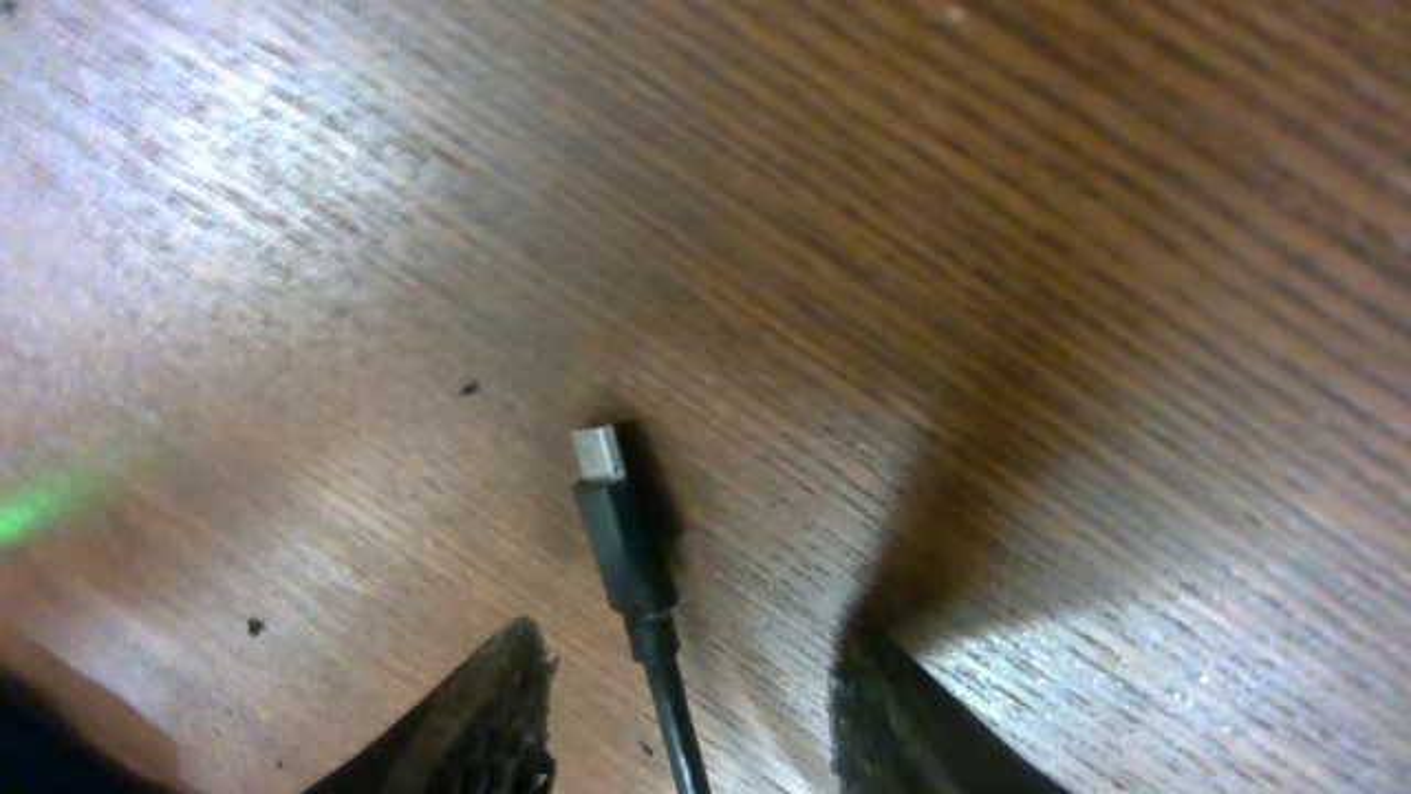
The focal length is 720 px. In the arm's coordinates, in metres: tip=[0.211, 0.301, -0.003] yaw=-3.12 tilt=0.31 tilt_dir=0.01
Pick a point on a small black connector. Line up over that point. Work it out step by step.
Small black connector: at (625, 539)
Going straight down, the gripper lands at: (713, 623)
Offset right in the picture ≈ -0.010 m
Offset up in the picture ≈ 0.017 m
Picture right, in the arm's axes = (cos(yaw), sin(yaw)) = (cos(-3.12), sin(-3.12)) = (-1.000, -0.022)
Picture up, in the arm's axes = (-sin(yaw), cos(yaw)) = (0.022, -1.000)
Move = offset right × picture right + offset up × picture up = -0.010 × (-1.000, -0.022) + 0.017 × (0.022, -1.000) = (0.010, -0.017) m
New position = tip + move = (0.211, 0.301) + (0.010, -0.017) = (0.221, 0.284) m
Length of the move = √(0.010² + (-0.017)²) = 0.01972 m
Lined up already (within 0.02 m)? 0.01972 < 0.02, so yes
